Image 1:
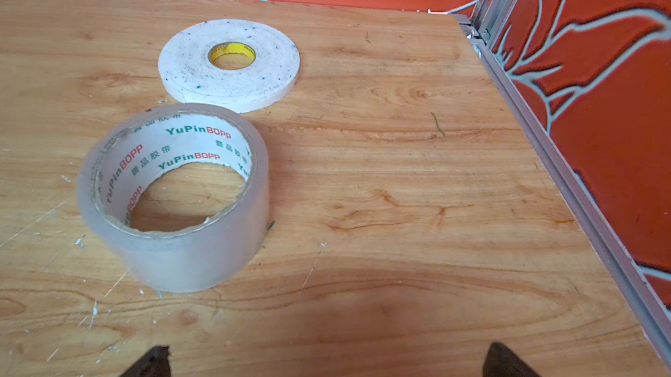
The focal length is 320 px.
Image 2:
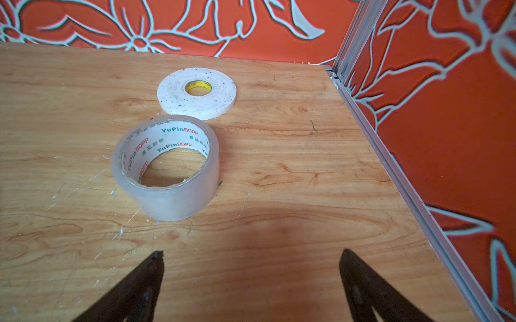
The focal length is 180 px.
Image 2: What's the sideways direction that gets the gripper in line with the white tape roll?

left

